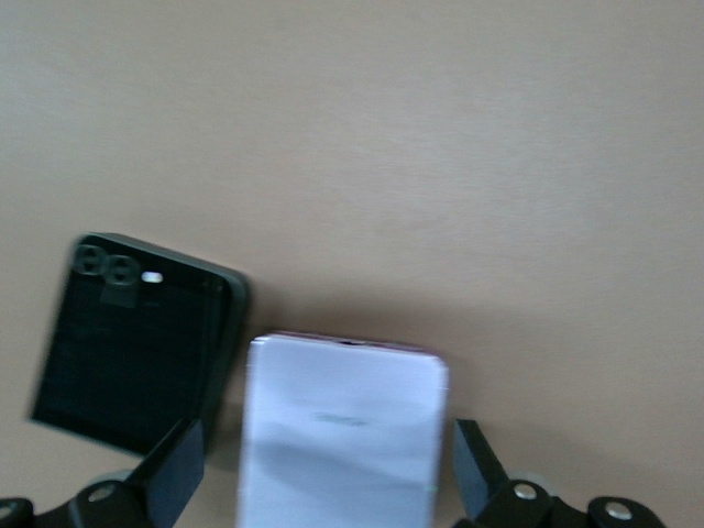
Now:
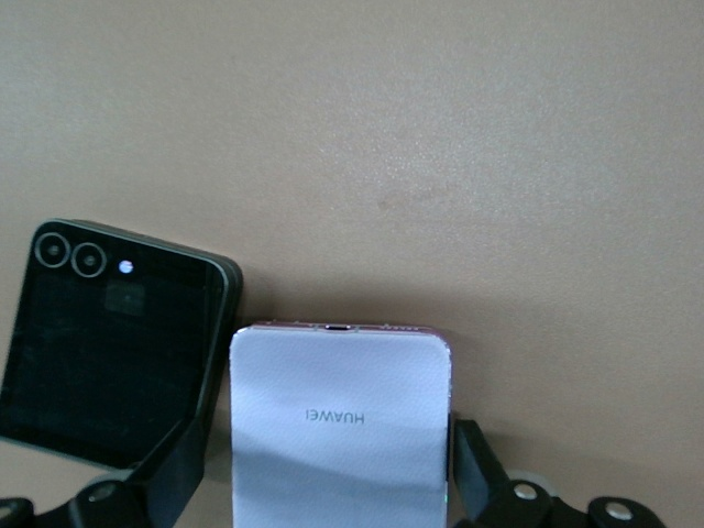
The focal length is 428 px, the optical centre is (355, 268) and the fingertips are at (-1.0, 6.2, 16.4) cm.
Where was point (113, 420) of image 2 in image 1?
[135, 411]
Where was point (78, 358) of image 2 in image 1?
[107, 355]
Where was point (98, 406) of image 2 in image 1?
[122, 398]
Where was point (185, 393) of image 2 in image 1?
[197, 389]
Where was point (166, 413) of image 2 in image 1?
[181, 405]
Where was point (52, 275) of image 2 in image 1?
[88, 282]
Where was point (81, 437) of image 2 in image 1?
[108, 424]
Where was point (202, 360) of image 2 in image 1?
[213, 361]
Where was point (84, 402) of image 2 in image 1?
[110, 393]
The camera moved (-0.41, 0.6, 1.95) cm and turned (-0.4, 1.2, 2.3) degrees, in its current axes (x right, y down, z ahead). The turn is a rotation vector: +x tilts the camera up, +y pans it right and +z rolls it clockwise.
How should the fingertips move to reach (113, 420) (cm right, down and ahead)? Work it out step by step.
Same point in image 1: (135, 411)
Lens distortion: small
Corrected for the turn = (135, 411) rotated by (0.4, -1.2, -2.3) degrees = (130, 418)
Parallax in x = 130 - 113 = 17 px
Pixels from centre = 130 - 355 = -225 px
Depth = (focal length * move right - pixels from centre * move ahead) / parallax = (428 * (-0.41) - (-225) * 1.95) / 17 = (-175.48 - (-438.75)) / 17 = 263.27 / 17 = 15.5 cm
Right of the camera: about -8.9 cm
Down from the camera: about 5.6 cm
From the fingertips = (right, down, depth) - fingertips = (-8.9, 5.6, 15.5) - (-1.0, 6.2, 16.4) = (-7.9, -0.6, -0.9) cm
Is that point where the fingertips would close? no
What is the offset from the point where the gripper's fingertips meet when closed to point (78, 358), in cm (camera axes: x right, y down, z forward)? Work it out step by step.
Same point in image 1: (107, 355)
Lens distortion: small
Corrected for the turn = (107, 355) rotated by (0.4, -1.2, -2.3) degrees = (99, 363)
Parallax in x = 99 - 78 = 21 px
Pixels from centre = 99 - 355 = -256 px
Depth = (focal length * move right - pixels from centre * move ahead) / parallax = (428 * (-0.41) - (-256) * 1.95) / 21 = (-175.48 - (-499.2)) / 21 = 323.72 / 21 = 15.4 cm
Right of the camera = (x - centre x) * depth / focal length = (78 - 355) * 15.4 / 428 = -10.0 cm
Down from the camera = (y - centre y) * depth / focal length = (358 - 268) * 15.4 / 428 = 3.2 cm
From the fingertips = (right, down, depth) - fingertips = (-10.0, 3.2, 15.4) - (-1.0, 6.2, 16.4) = (-9.0, -3.0, -1.0) cm
Is that point where the fingertips would close? no
